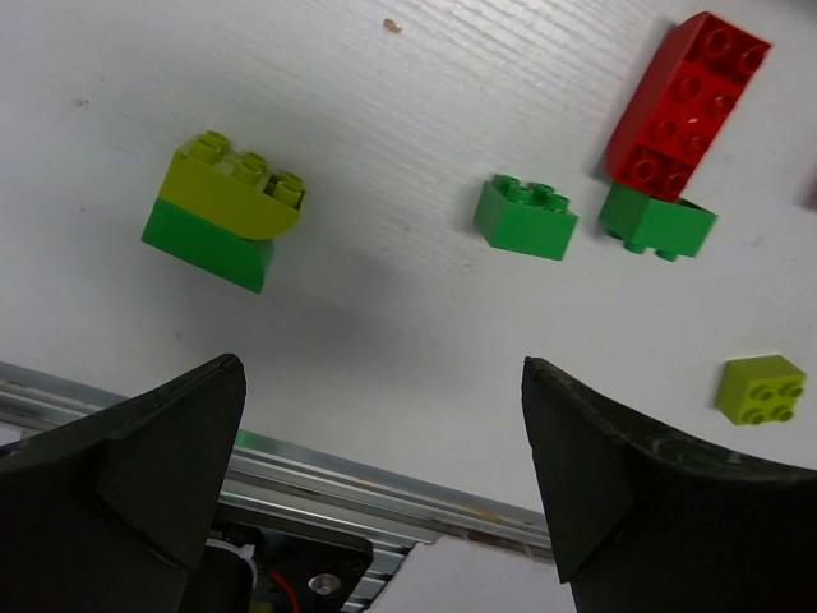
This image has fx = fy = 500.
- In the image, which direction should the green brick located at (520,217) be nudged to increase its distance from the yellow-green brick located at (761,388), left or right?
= left
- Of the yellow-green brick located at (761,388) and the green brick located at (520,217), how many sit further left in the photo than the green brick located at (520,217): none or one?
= none
